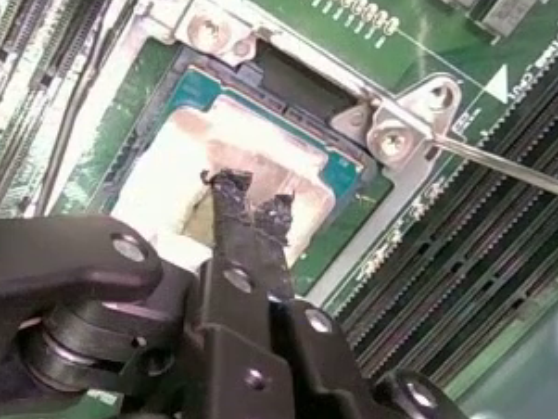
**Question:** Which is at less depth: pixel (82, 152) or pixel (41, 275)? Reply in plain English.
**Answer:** It's pixel (41, 275).

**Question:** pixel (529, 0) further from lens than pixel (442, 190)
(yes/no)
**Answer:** No.

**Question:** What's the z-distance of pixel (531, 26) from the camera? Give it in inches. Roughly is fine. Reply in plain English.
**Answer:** 6 inches or so.

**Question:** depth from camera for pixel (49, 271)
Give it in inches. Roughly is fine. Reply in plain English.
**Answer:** 4 inches, roughly.

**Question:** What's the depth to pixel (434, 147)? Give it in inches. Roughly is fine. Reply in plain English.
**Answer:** Pixel (434, 147) sits about 7 inches away.

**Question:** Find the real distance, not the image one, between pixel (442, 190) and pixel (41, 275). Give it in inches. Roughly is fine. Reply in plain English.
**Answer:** Looks like 4 inches.

